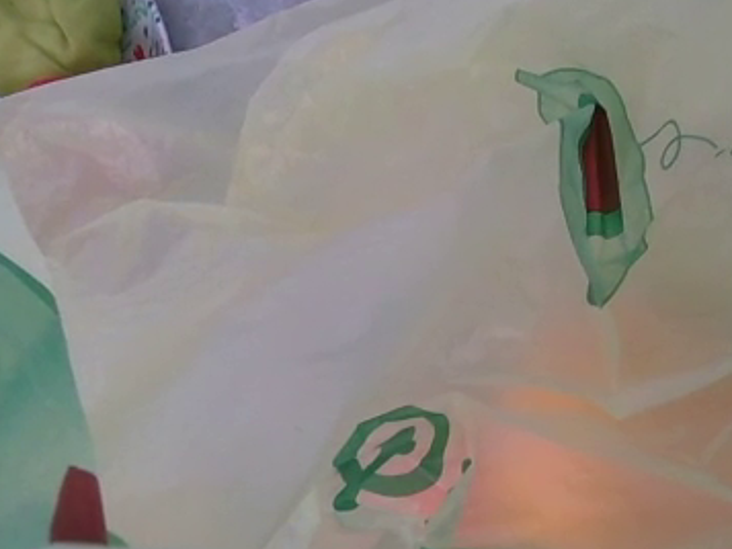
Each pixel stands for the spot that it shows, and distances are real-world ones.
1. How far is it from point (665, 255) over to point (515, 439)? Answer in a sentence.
The straight-line distance between point (665, 255) and point (515, 439) is 5.8 cm.
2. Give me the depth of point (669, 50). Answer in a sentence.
The camera sees point (669, 50) at a depth of 20.3 cm.
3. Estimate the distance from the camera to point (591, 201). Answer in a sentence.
The image puts point (591, 201) at a depth of 19.8 cm.
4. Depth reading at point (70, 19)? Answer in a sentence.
Along the camera's viewing axis, point (70, 19) is 31.4 cm out.
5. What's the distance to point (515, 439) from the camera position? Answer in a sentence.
Relative to the camera, point (515, 439) sits at a depth of 18.3 cm.
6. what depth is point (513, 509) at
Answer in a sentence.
From where the picture was taken, point (513, 509) is about 17.8 cm away.
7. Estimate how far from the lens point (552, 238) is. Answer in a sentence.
The estimated depth of point (552, 238) from the camera is 19.9 cm.
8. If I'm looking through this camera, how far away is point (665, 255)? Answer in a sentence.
The image puts point (665, 255) at a depth of 19.3 cm.
